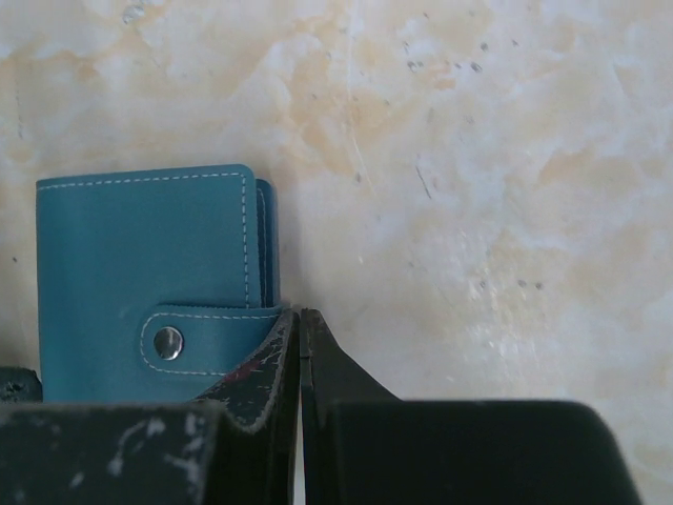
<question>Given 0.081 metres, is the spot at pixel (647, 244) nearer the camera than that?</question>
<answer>no</answer>
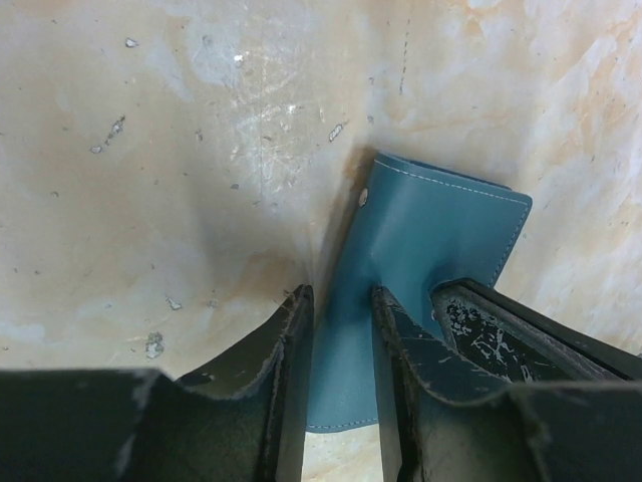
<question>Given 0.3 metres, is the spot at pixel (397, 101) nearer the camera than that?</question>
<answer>yes</answer>
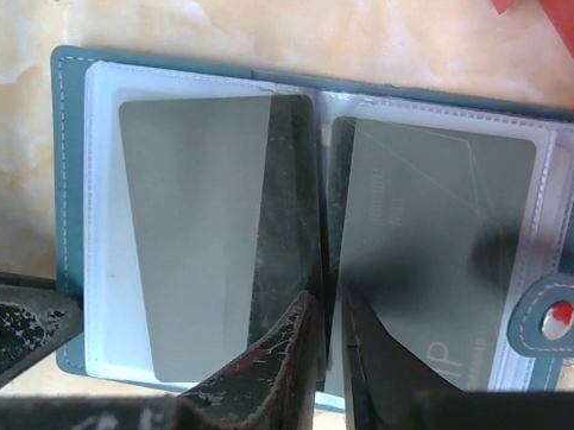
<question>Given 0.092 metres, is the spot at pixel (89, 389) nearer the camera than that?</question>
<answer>no</answer>
